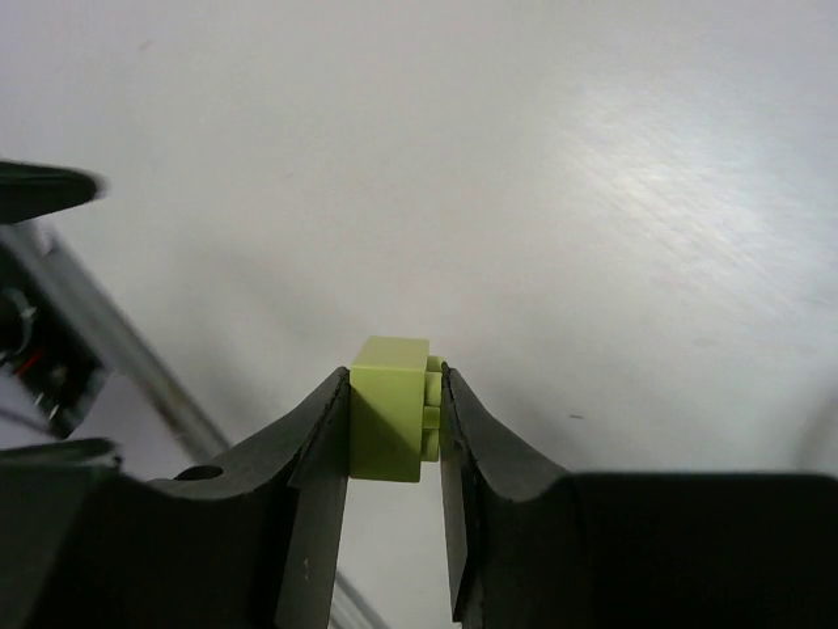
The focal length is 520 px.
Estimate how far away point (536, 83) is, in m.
0.305
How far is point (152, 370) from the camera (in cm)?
45.6
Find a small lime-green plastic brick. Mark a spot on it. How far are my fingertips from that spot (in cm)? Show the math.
Where the fingertips would meet: at (397, 379), depth ≈ 14.9 cm
Small lime-green plastic brick: at (394, 374), depth ≈ 13.1 cm
Ahead = object depth − fingertip depth = 13.1 − 14.9 = -1.8 cm
Right of the fingertips ≈ 0.0 cm
Down from the fingertips ≈ -0.3 cm
Total distance = √(ahead² + right² + down²) = √((-1.8)² + 0.0² + (-0.3)²) = 1.8 cm
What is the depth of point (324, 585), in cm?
9.7
